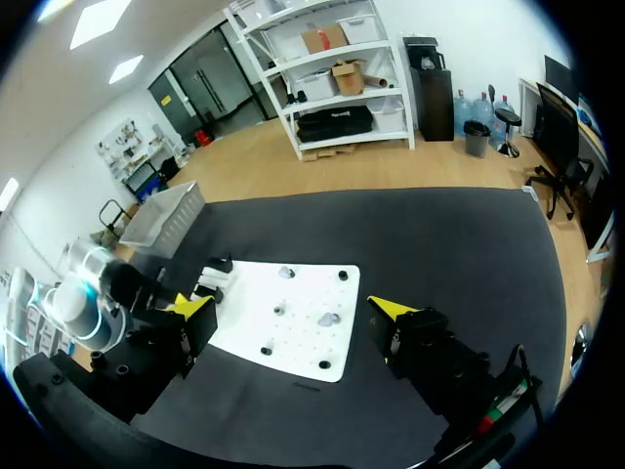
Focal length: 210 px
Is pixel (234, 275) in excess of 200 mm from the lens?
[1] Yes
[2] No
1
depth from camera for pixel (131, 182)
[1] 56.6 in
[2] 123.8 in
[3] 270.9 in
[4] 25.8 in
2
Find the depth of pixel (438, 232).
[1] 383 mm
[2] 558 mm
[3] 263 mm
3
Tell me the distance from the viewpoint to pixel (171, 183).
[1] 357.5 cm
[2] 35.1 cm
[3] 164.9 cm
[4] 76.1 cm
1
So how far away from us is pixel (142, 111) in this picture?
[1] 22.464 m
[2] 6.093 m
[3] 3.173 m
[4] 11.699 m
3
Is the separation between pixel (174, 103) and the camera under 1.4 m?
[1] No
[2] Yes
1
